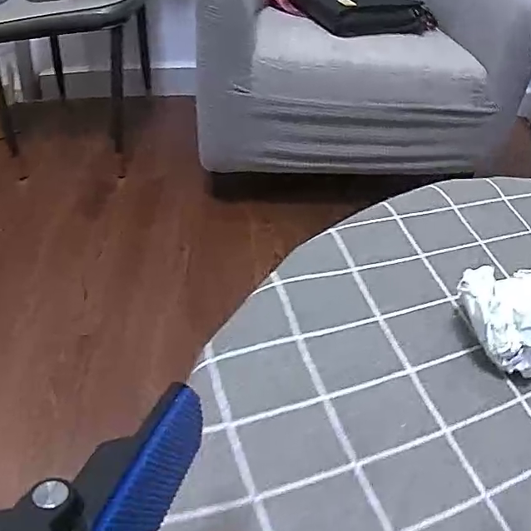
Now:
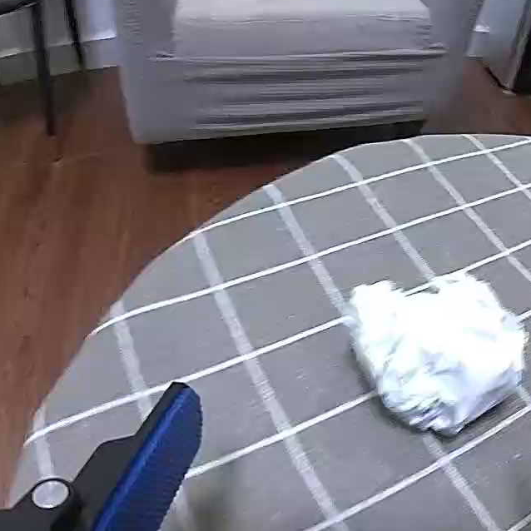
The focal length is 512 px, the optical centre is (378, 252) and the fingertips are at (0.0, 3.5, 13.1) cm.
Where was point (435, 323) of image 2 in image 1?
[520, 296]
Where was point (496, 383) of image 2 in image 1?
out of view
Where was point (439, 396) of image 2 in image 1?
[524, 344]
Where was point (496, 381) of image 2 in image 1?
out of view
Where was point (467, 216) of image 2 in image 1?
out of view
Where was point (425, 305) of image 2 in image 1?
[513, 285]
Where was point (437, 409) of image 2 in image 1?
[522, 353]
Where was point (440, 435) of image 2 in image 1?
[520, 378]
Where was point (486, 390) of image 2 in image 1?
out of view
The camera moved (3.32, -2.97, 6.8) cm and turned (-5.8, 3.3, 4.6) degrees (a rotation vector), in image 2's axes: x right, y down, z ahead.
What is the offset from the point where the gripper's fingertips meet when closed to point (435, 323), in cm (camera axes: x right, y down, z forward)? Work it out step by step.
Same point in image 1: (520, 296)
Lens distortion: small
Corrected for the turn = (520, 296) rotated by (5.8, -3.3, -4.6) degrees = (489, 234)
Parallax in y = 234 - 323 = -89 px
Pixels from centre = 234 - 252 = -18 px
Depth = (focal length × move down - pixels from centre × move ahead) / parallax = (512 × (-2.97) - (-18) × 6.8) / (-89) = (-1520.64 - (-122.4)) / (-89) = -1398.24 / (-89) = 15.7 cm
Right of the camera = (x - centre x) × depth / focal length = (435 - 378) × 15.7 / 512 = 1.7 cm
Down from the camera = (y - centre y) × depth / focal length = (323 - 252) × 15.7 / 512 = 2.2 cm
Offset = (right, down, depth) - fingertips = (1.7, 2.2, 15.7) - (0.0, 3.5, 13.1) = (1.7, -1.3, 2.6) cm
Would closing now pinch that exact spot? no
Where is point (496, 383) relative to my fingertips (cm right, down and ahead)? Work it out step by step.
Same point in image 1: out of view, so can't triangulate
Depth ≈ 14.6 cm
Right of the camera ≈ 3.5 cm
Down from the camera ≈ 3.9 cm
Offset = (right, down, depth) - fingertips = (3.5, 3.9, 14.6) - (0.0, 3.5, 13.1) = (3.5, 0.4, 1.5) cm
Would closing now pinch that exact spot? maybe
